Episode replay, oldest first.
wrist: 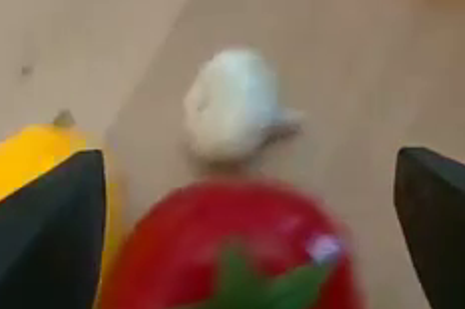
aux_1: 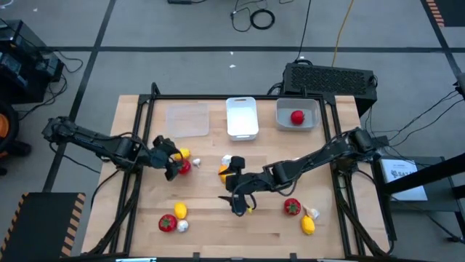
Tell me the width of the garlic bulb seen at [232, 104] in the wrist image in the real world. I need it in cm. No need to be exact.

4 centimetres.

